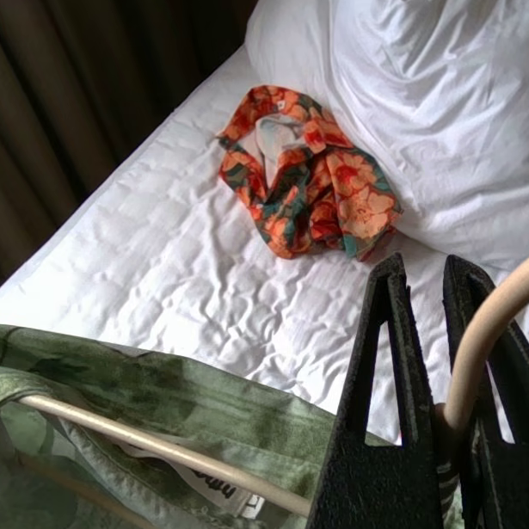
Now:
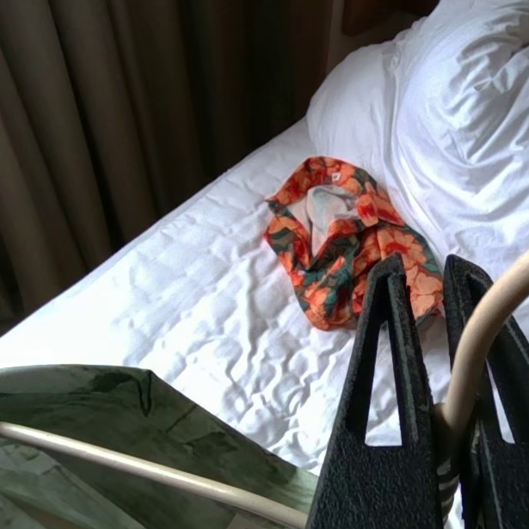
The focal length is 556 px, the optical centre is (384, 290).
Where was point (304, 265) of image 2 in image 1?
[262, 198]
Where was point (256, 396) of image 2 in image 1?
[232, 328]
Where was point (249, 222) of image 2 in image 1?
[202, 161]
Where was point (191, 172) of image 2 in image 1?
[142, 111]
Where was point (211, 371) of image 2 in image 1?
[186, 311]
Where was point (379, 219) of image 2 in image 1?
[327, 144]
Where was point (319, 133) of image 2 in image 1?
[260, 60]
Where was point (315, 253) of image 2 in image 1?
[270, 185]
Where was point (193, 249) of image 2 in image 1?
[151, 196]
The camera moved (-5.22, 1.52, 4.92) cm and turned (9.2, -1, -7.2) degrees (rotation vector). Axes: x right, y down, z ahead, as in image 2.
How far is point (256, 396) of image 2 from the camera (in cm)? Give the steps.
Match in image 1: (232, 328)
Lens distortion: small
Corrected for the turn = (232, 328) rotated by (-9.2, 1, 7.2) degrees = (230, 400)
Parallax in x = 230 - 256 = -26 px
Pixels from centre = 230 - 384 = -154 px
Depth = (focal length * move right - pixels from centre * move ahead) / parallax = (556 * (-5.22) - (-154) * 4.92) / (-26) = (-2902.32 - (-757.68)) / (-26) = -2144.64 / (-26) = 82.5 cm
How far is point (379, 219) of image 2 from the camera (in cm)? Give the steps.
Match in image 1: (327, 144)
Lens distortion: small
Corrected for the turn = (327, 144) rotated by (-9.2, 1, 7.2) degrees = (351, 231)
Parallax in x = 351 - 379 = -28 px
Pixels from centre = 351 - 384 = -33 px
Depth = (focal length * move right - pixels from centre * move ahead) / parallax = (556 * (-5.22) - (-33) * 4.92) / (-28) = (-2902.32 - (-162.36)) / (-28) = -2739.96 / (-28) = 97.9 cm
